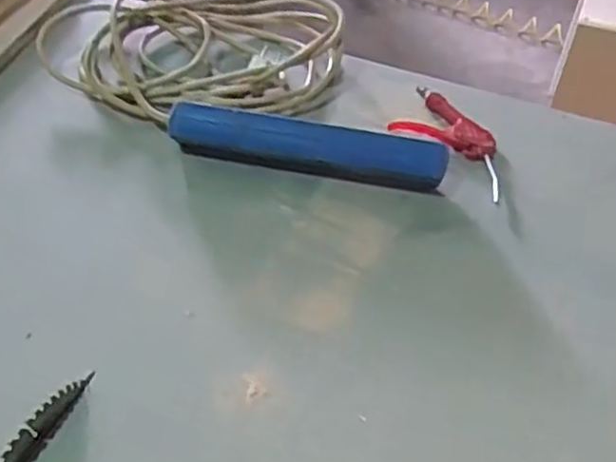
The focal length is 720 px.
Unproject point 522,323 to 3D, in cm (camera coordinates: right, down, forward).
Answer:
(19.5, 8.4, 65.4)

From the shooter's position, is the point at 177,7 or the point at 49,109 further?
the point at 177,7

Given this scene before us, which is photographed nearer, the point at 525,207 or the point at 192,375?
the point at 192,375

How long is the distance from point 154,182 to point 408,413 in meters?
0.382

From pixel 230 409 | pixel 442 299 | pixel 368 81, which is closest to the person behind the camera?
pixel 230 409

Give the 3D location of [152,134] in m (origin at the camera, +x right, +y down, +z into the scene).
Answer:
(-0.185, -0.115, 0.864)

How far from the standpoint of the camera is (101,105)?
901 millimetres

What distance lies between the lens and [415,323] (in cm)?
65.6

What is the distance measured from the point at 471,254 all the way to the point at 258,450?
305mm

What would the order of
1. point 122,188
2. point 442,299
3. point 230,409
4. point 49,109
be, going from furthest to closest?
point 49,109
point 122,188
point 442,299
point 230,409

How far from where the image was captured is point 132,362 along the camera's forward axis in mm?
593

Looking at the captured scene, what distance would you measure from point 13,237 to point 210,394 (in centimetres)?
23.9

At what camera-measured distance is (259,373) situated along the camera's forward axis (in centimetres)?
60.8

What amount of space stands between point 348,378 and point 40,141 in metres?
0.458

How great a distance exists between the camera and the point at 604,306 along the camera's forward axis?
27.62 inches

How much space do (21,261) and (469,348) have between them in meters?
0.405

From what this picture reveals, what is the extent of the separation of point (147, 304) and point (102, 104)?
368 mm

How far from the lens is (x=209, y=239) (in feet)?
2.393

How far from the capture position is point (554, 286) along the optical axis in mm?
716

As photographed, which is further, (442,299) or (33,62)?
(33,62)

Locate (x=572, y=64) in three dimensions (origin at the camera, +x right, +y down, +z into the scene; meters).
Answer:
(0.498, -0.313, 1.376)

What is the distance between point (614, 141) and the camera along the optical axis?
0.937 m

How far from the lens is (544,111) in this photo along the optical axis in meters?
0.981
